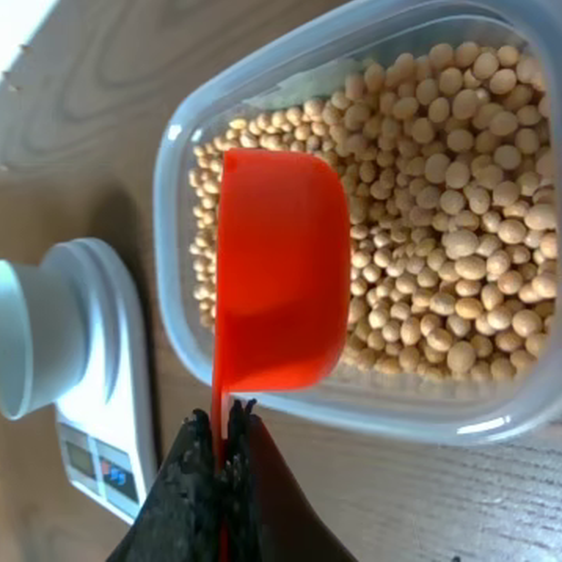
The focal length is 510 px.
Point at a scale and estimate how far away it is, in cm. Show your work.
Pixel: (105, 413)
Endpoints: (87, 238), (113, 512)
Size in pixels = √((113 - 87)² + (512 - 238)²) = 275 px
Real size ≈ 22.1 cm
Distance = focal length × real size / size in pixels = 510 × 22.1 / 275 = 41.0 cm
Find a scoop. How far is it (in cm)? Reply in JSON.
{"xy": [283, 261], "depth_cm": 9.7}
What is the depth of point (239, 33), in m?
0.284
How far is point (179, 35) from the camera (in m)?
0.328
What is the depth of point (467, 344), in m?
0.138
